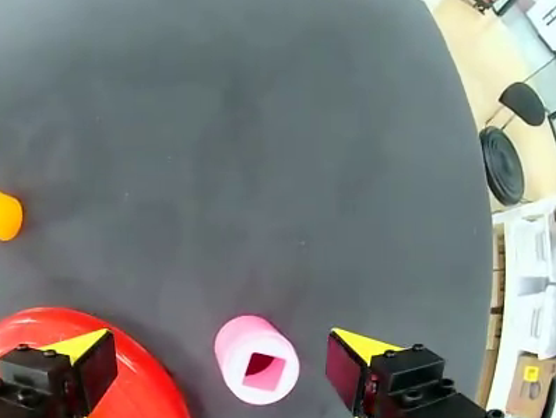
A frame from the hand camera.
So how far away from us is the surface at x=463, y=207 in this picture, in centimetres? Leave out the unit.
23.0
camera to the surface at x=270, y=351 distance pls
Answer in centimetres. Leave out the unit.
11.7
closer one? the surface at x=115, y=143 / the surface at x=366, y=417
surface at x=366, y=417
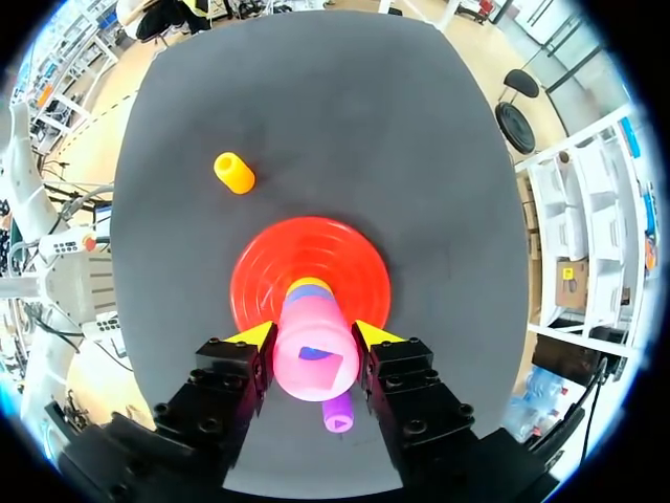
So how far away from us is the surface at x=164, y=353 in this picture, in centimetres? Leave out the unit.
22.7
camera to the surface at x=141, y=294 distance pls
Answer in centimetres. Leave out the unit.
23.3
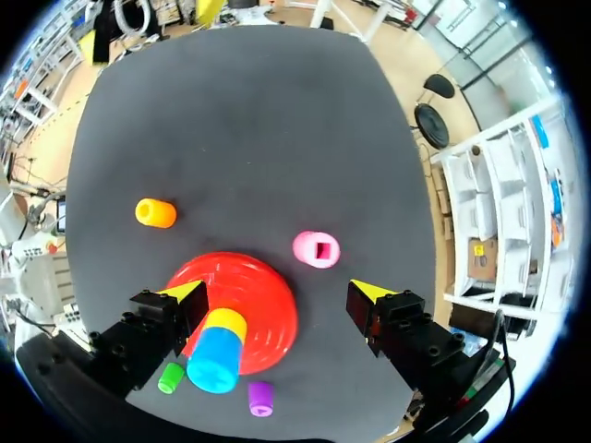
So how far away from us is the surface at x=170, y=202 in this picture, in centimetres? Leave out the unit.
22.3
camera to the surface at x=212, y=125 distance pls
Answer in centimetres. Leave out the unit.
24.1
